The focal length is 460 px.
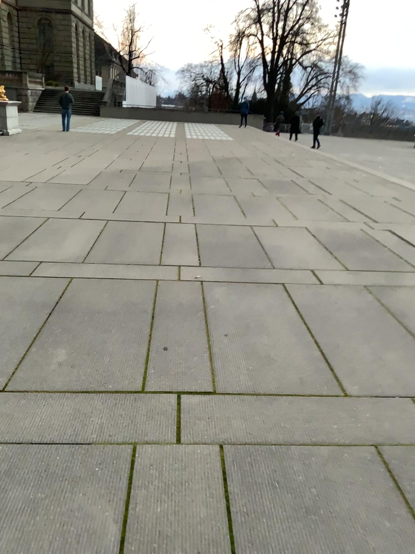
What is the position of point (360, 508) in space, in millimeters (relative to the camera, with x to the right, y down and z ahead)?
(612, 942, 1818)

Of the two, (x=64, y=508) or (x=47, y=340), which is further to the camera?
(x=47, y=340)

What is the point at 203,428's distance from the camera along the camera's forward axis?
2.23m

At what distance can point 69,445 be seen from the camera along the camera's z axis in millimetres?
2066

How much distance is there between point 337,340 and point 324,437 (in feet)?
3.40

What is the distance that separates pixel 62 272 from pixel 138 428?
220cm

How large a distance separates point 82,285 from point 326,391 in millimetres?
2172

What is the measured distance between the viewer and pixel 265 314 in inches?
136

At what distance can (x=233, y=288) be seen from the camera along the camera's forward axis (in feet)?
12.8

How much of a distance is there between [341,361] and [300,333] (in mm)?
399

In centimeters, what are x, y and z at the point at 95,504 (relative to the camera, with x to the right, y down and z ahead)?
(-43, 90, 177)

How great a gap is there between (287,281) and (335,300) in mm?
509

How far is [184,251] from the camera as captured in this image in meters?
4.73

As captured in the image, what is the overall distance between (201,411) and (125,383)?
47 cm

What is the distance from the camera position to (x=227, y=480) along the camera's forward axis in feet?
6.32

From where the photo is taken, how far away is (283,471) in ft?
6.52

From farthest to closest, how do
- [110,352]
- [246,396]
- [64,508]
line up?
[110,352], [246,396], [64,508]

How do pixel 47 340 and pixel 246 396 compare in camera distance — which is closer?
pixel 246 396

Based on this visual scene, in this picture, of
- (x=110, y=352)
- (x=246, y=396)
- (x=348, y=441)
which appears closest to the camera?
(x=348, y=441)

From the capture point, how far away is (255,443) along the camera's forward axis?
84.6 inches

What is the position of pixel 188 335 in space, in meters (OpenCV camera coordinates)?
(-0.13, 0.44, 3.09)

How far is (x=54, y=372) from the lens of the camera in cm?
261

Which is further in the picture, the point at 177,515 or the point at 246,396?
the point at 246,396
